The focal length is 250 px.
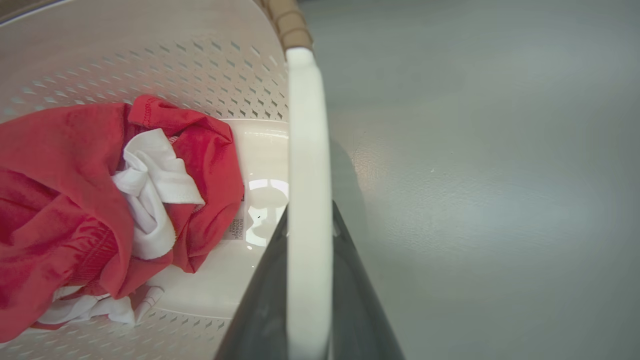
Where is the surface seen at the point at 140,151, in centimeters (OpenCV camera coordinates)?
(-12.9, -3.4, 17.5)

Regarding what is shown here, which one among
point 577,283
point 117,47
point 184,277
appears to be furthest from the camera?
point 184,277

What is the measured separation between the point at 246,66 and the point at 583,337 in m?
0.312

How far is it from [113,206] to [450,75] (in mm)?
275

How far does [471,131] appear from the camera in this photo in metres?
0.202

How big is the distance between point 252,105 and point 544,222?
0.816 ft

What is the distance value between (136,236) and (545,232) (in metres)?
0.300

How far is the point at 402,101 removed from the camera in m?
0.217

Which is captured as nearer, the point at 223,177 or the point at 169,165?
the point at 169,165

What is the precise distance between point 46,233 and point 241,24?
0.168m

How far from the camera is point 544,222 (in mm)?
186

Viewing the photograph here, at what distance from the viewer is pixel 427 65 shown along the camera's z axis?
0.214m

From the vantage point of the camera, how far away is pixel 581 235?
0.180 metres

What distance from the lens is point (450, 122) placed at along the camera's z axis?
0.677 ft

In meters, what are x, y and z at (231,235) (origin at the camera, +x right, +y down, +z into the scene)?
(-0.082, 0.033, 0.229)

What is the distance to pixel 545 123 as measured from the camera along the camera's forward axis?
190 mm

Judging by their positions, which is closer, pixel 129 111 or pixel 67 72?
pixel 67 72

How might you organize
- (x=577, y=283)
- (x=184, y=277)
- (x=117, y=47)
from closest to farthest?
(x=117, y=47)
(x=577, y=283)
(x=184, y=277)

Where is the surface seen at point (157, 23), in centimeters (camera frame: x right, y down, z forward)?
(-8.8, -9.5, 12.9)

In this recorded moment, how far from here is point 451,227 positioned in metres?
0.201

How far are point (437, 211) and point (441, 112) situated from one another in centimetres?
8.4

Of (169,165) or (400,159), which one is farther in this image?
(400,159)

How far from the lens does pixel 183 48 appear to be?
0.147 m
